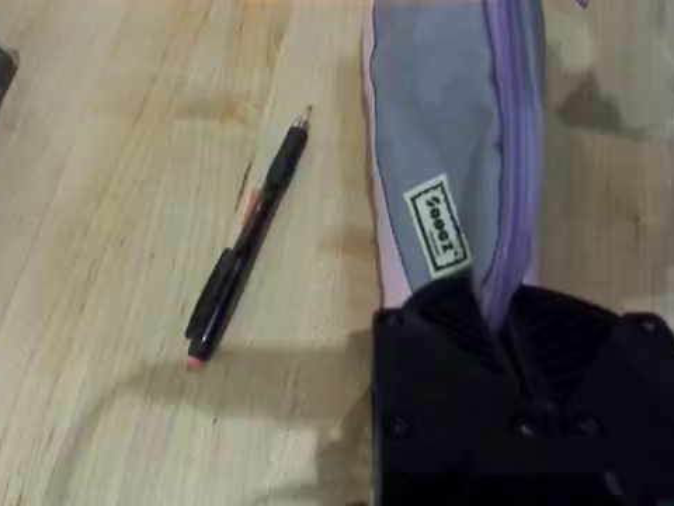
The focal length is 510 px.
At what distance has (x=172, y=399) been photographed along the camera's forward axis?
0.235 metres

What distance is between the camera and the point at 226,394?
23.6cm

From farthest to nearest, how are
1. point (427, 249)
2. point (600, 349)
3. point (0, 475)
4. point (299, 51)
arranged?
point (299, 51), point (0, 475), point (427, 249), point (600, 349)

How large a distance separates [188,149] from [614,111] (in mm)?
241

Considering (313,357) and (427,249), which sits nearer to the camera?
(427,249)

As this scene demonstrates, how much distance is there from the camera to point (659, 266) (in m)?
0.259

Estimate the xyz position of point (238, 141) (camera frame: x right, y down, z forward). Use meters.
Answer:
(-0.053, -0.060, 0.279)

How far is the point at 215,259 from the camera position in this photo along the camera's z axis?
0.257m

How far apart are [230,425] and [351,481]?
0.195 feet

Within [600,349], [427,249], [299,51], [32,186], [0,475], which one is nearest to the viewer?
[600,349]

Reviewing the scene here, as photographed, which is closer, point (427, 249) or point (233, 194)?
point (427, 249)

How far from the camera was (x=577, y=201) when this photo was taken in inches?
10.66

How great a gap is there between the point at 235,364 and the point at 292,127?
0.125 m

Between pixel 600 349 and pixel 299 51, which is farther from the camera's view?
pixel 299 51

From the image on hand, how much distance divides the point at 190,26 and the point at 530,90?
210 millimetres

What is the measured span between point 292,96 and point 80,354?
170 mm

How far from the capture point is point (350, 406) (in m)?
0.235

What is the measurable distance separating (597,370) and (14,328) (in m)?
0.246

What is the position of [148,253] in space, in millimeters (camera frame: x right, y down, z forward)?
(-93, 0, 258)

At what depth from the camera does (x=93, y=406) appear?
0.234m

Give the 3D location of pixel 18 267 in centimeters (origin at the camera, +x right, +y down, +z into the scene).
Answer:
(-15.3, 0.7, 25.5)

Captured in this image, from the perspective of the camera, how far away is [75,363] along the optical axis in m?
0.240

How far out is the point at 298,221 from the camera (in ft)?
0.867
